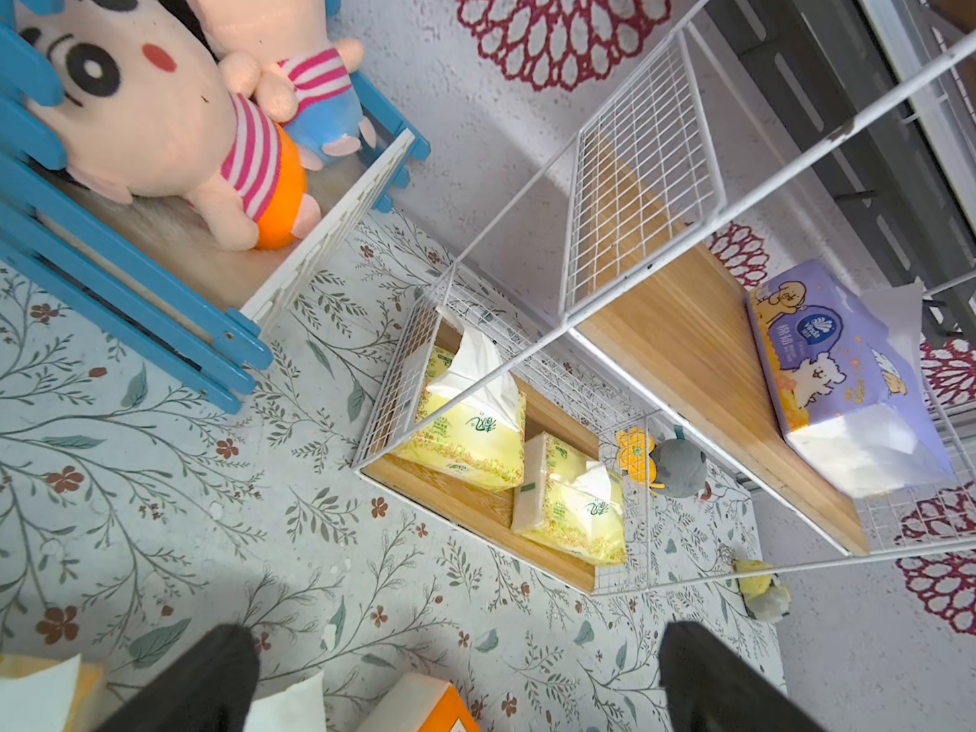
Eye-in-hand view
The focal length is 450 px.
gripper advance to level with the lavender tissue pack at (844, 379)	192 millimetres
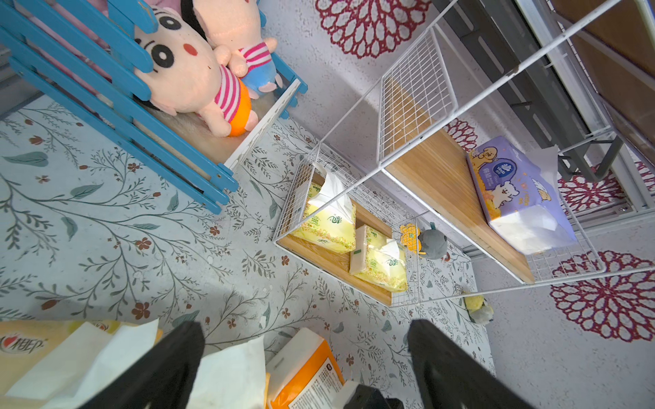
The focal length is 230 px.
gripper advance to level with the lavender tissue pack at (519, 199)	193 millimetres
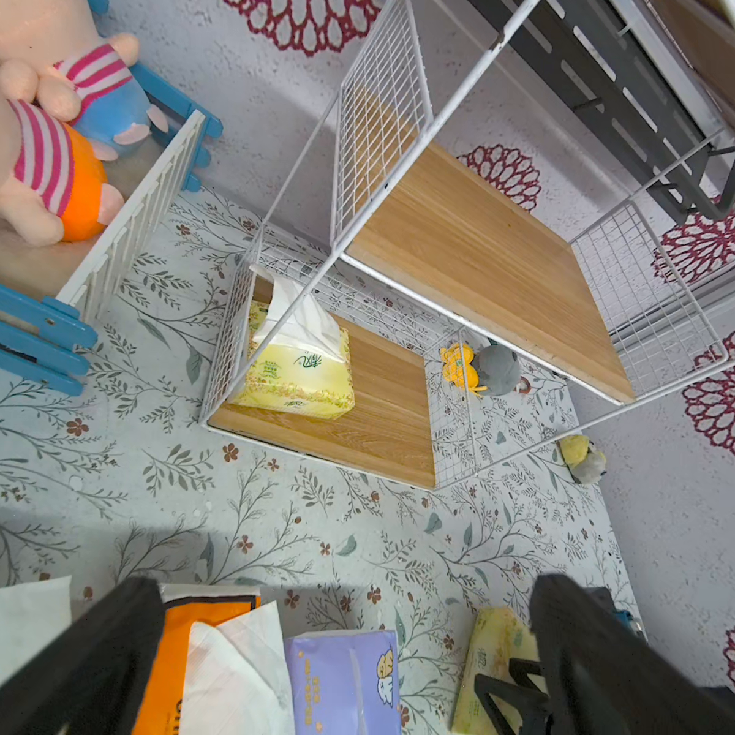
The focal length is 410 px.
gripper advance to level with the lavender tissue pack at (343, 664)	115 millimetres
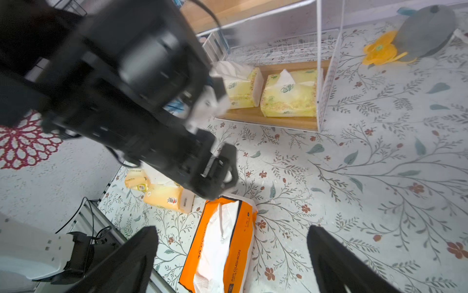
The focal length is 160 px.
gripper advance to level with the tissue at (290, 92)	300 millimetres
